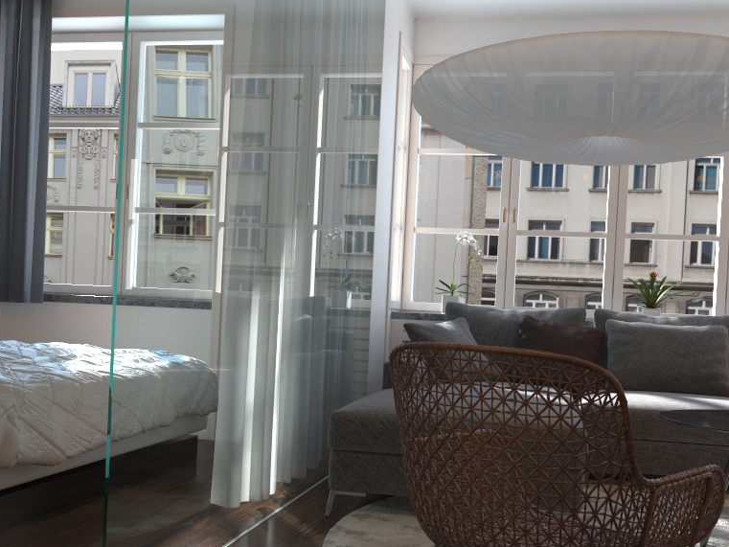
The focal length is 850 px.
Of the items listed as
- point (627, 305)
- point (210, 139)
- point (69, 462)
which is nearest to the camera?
point (210, 139)

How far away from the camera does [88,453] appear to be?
3218mm

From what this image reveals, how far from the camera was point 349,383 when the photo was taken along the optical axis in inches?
171

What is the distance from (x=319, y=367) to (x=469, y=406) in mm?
1910

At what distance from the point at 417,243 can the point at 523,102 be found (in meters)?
61.4

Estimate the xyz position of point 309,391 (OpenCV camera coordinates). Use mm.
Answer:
(-235, 507, 3621)

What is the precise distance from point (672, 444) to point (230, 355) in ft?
7.39

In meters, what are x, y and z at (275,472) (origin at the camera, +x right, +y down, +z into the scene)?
(-0.34, 0.76, 3.19)

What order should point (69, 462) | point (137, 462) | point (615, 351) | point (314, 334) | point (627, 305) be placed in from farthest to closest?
point (627, 305) > point (615, 351) > point (314, 334) > point (69, 462) > point (137, 462)

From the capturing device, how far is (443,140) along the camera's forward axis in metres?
63.7

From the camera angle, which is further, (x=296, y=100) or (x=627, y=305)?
(x=627, y=305)

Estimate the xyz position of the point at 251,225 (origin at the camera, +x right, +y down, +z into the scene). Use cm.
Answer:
(-38, -16, 286)

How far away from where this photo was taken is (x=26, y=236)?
5.17 meters

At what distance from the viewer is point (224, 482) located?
2687 millimetres

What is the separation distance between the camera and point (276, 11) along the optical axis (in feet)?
10.0

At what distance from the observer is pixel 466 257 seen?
62.4 metres

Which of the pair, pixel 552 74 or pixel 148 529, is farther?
pixel 552 74

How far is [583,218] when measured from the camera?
5961 cm

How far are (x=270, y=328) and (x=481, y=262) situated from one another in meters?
59.5

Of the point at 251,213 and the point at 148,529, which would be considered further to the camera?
the point at 251,213

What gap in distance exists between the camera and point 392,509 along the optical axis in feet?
10.9

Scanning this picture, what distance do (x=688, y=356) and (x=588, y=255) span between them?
5649 centimetres

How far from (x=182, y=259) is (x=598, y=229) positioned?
5920cm
